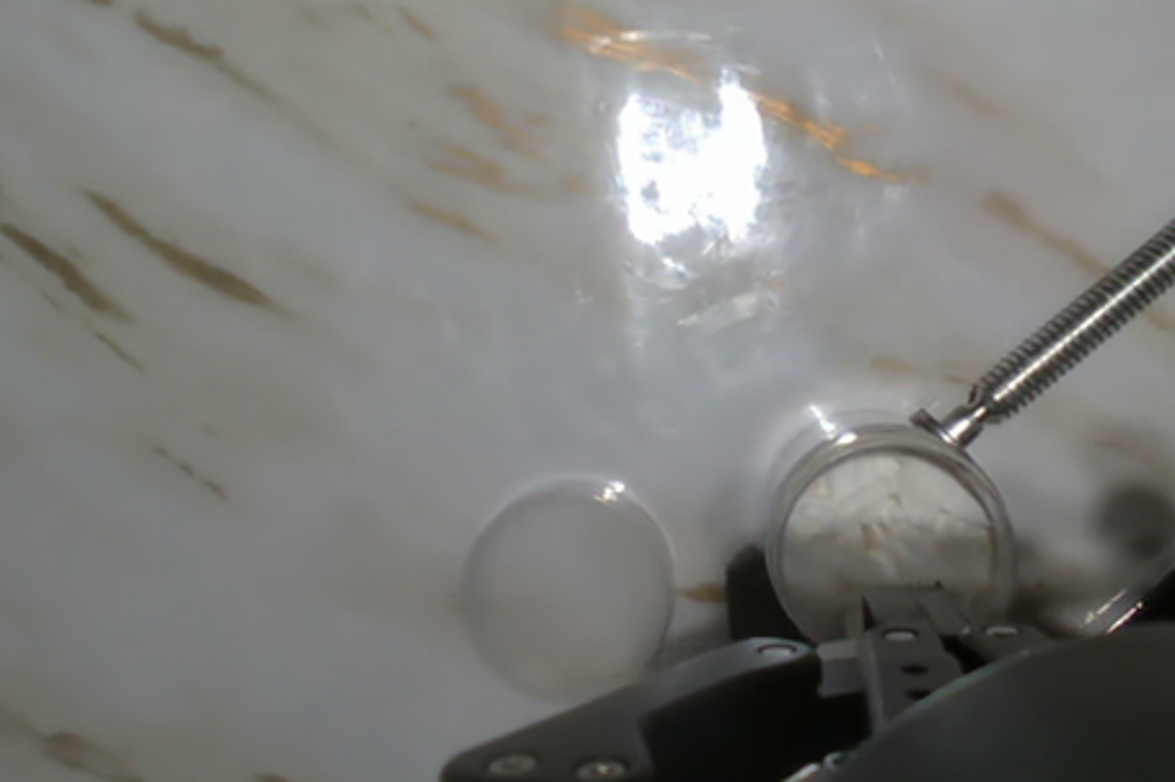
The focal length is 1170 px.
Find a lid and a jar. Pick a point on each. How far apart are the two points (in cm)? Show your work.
Lid: at (570, 583), depth ≈ 37.6 cm
Jar: at (889, 526), depth ≈ 32.2 cm
Offset across the image ≈ 9.8 cm
Depth offset = 37.6 − 32.2 = 5.4 cm
Distance = √(offset across the image² + depth offset²) = √(9.8² + 5.4²) = 11.2 cm
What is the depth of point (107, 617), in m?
0.379
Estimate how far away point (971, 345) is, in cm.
37.4
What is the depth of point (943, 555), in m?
0.321
